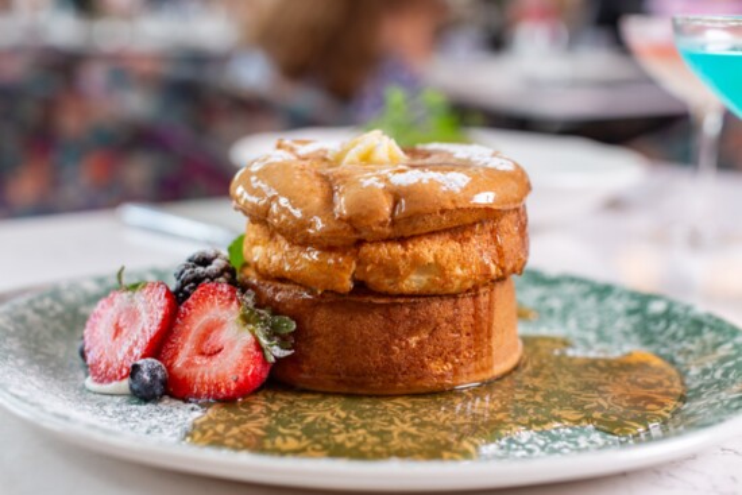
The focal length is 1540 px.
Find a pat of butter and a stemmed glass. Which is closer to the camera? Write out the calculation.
Pat of butter: pixel (370, 150), depth ≈ 60.0 cm
Stemmed glass: pixel (702, 115), depth ≈ 91.2 cm
Depths: 60.0 < 91.2
Answer: pat of butter
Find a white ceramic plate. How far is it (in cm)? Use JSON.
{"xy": [541, 157], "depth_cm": 95.2}
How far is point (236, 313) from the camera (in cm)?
57.9
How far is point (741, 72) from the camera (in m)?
0.650
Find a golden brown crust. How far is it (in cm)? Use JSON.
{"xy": [374, 193], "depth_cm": 56.3}
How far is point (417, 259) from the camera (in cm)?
57.7
